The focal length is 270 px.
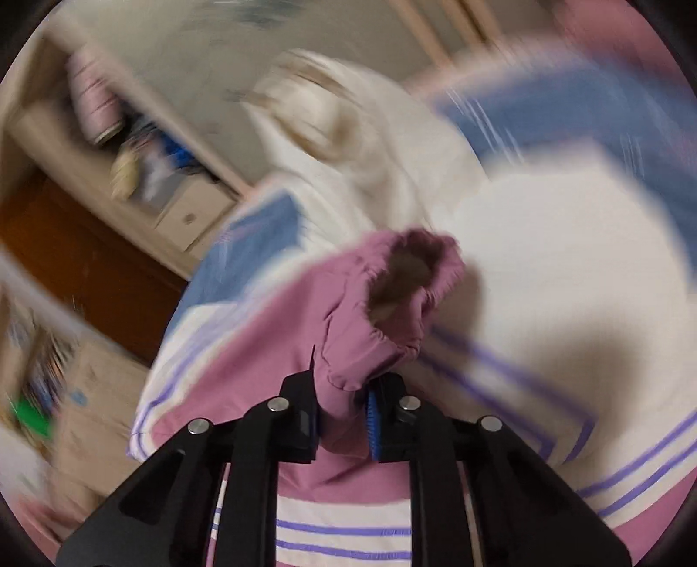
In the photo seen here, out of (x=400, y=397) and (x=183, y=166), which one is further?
(x=183, y=166)

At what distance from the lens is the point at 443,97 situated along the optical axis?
418 millimetres

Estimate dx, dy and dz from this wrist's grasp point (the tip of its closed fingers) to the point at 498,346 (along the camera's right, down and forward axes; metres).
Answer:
(0.087, -0.001, 0.005)

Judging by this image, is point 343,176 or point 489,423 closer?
point 489,423

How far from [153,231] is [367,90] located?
1.220 m

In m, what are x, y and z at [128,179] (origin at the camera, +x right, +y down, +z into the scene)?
(-0.893, -0.438, 0.779)

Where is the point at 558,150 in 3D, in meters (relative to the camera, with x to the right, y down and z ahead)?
(0.236, -0.148, 0.198)

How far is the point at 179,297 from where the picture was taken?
6.088 ft

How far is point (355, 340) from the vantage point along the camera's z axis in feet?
0.290

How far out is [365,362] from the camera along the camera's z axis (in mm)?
85

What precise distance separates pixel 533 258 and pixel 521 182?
8.7 cm

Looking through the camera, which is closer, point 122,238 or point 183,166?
point 183,166

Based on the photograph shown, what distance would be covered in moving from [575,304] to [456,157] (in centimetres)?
20.8

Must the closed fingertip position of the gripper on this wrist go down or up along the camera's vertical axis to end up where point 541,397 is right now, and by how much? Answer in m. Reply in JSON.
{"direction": "down", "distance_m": 0.022}

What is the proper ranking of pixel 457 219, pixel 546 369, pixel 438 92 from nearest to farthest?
1. pixel 546 369
2. pixel 457 219
3. pixel 438 92

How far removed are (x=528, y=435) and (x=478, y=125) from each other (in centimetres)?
37.9

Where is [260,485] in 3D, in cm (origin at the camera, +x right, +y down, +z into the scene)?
(-1.9, 4.6, 4.7)

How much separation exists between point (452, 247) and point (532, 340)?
7.0 centimetres

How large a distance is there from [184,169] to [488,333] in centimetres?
105.4

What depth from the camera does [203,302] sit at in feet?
1.668

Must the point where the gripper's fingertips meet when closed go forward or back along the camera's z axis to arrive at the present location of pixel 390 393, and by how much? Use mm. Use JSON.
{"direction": "back", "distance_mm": 46}

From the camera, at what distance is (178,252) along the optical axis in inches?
44.63

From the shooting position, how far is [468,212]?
0.204 meters

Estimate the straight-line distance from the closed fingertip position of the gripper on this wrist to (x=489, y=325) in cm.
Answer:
8.8

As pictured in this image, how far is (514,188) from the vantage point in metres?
0.184

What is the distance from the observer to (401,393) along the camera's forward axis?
0.277 ft

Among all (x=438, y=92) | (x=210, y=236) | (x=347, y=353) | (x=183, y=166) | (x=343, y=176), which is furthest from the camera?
(x=210, y=236)
